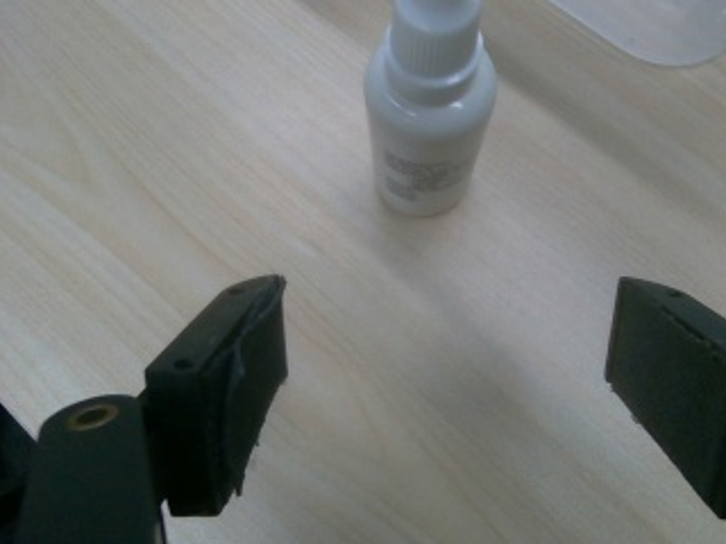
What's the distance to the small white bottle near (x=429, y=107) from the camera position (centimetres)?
10.5 cm.

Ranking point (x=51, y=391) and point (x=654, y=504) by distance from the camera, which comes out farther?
Point (x=51, y=391).

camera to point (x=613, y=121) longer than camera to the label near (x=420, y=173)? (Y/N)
Y.

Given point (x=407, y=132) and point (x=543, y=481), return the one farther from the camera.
Point (x=543, y=481).

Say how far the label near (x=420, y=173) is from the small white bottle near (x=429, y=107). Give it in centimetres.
2.3 cm.

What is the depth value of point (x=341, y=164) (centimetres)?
16.2 cm.

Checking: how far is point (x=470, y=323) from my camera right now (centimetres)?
14.7 cm.

